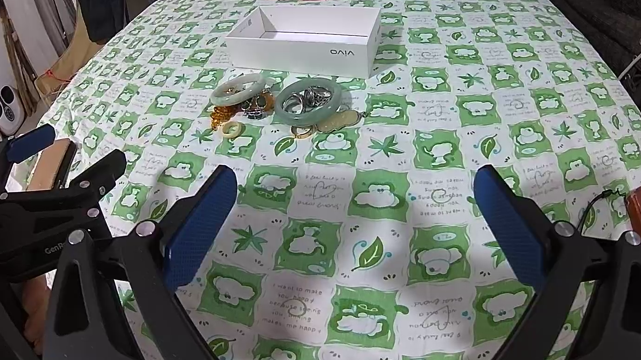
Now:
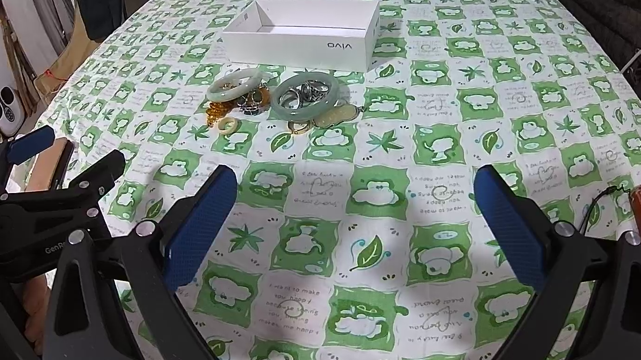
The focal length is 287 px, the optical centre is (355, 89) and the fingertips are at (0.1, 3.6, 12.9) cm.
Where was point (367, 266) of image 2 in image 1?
[369, 266]
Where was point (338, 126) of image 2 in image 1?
[340, 131]
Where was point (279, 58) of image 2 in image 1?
[282, 64]
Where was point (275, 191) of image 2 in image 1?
[278, 194]
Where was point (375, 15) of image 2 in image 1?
[377, 23]
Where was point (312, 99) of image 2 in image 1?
[314, 104]
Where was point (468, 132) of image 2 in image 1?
[467, 137]
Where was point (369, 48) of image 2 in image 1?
[371, 55]
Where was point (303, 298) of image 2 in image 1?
[306, 297]
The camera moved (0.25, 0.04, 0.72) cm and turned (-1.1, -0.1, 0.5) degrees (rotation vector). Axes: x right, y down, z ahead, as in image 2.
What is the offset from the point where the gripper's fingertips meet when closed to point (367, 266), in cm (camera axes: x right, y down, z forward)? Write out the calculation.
In image 1: (369, 266)
Lens distortion: too large to triangulate
Estimated depth ≈ 16.4 cm
Right of the camera ≈ 0.8 cm
Down from the camera ≈ 11.7 cm
From the fingertips = (right, down, depth) - fingertips = (0.8, 11.7, 16.4) - (0.1, 3.6, 12.9) = (0.7, 8.1, 3.5) cm
Between the fingers? no
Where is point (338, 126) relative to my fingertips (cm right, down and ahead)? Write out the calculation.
In image 1: (340, 131)
Lens distortion: small
Corrected for the turn = (340, 131) rotated by (1.1, 0.1, -0.5) degrees = (341, 126)
Parallax in x = 341 - 338 = 3 px, too small to triangulate
Estimated depth ≈ 26.1 cm
Right of the camera = (x - centre x) × depth / focal length = (338 - 355) × 26.1 / 287 = -1.5 cm
Down from the camera = (y - centre y) × depth / focal length = (126 - 89) × 26.1 / 287 = 3.4 cm
From the fingertips = (right, down, depth) - fingertips = (-1.5, 3.4, 26.1) - (0.1, 3.6, 12.9) = (-1.6, -0.2, 13.2) cm
Between the fingers? no
